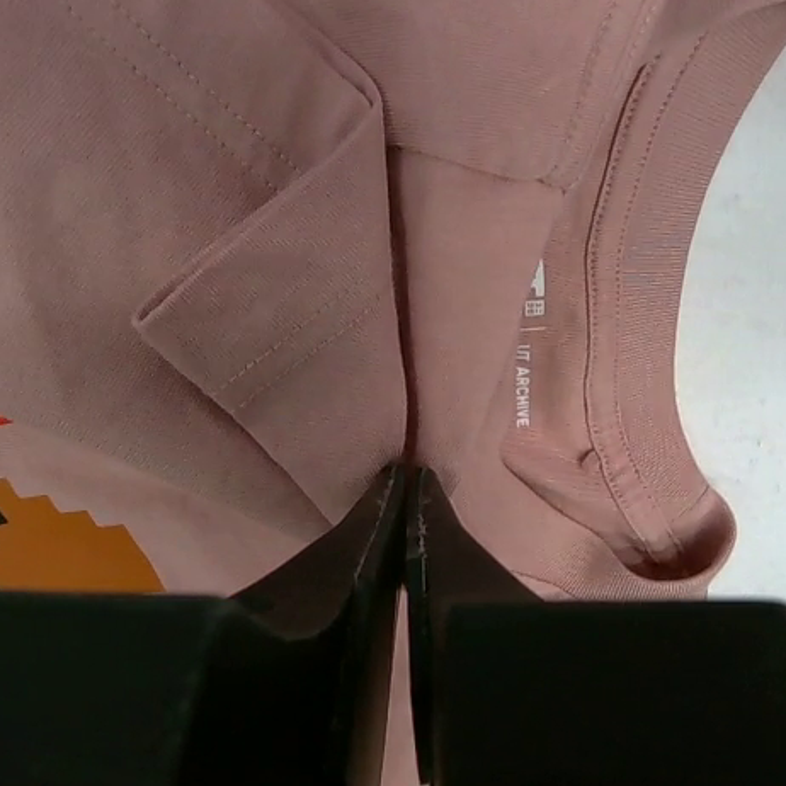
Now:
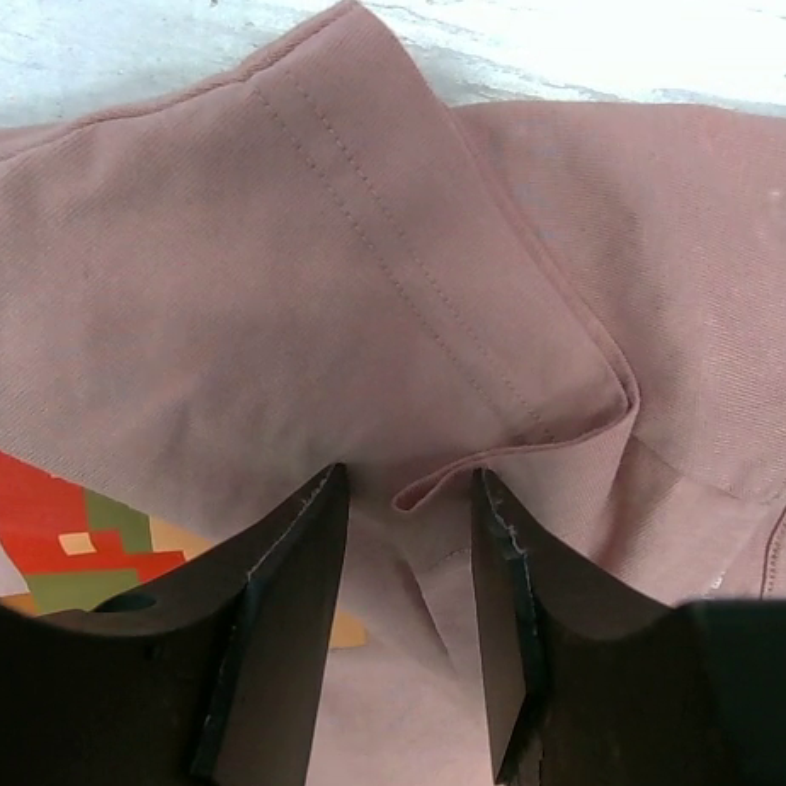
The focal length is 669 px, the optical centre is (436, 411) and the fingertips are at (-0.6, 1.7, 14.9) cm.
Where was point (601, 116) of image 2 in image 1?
out of view
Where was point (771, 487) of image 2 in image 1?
[547, 158]
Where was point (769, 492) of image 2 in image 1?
[547, 165]
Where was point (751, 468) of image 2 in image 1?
[519, 141]
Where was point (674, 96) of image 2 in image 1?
out of view
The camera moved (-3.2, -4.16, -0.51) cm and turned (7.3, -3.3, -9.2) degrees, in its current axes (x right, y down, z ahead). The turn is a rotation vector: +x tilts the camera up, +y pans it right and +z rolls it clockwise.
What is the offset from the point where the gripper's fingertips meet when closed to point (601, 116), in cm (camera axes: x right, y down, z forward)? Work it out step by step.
Same point in image 1: out of view, so can't triangulate
Estimated depth ≈ 13.0 cm
Right of the camera = (x − centre x) × depth / focal length = (601 − 436) × 13.0 / 669 = 3.2 cm
Down from the camera = (y − centre y) × depth / focal length = (116 − 411) × 13.0 / 669 = -5.7 cm
Offset = (right, down, depth) − fingertips = (3.2, -5.7, 13.0) − (-0.6, 1.7, 14.9) = (3.8, -7.4, -1.9) cm
Between the fingers? no
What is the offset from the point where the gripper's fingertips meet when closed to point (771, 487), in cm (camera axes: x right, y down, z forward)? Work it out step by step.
Same point in image 1: (547, 158)
Lens distortion: small
Corrected for the turn = (547, 158) rotated by (-7.3, 3.3, 9.2) degrees = (614, 272)
Shift in y = 272 − 487 = -215 px
Pixels from centre = 272 − 411 = -139 px
Depth = (focal length × move down − pixels from centre × move ahead) / shift = (669 × (-4.16) − (-139) × (-0.51)) / (-215) = (-2783.04 − 70.89) / (-215) = -2853.93 / (-215) = 13.3 cm
Right of the camera = (x − centre x) × depth / focal length = (771 − 436) × 13.3 / 669 = 6.7 cm
Down from the camera = (y − centre y) × depth / focal length = (487 − 411) × 13.3 / 669 = 1.5 cm
Offset = (right, down, depth) − fingertips = (6.7, 1.5, 13.3) − (-0.6, 1.7, 14.9) = (7.3, -0.2, -1.6) cm
Between the fingers? no
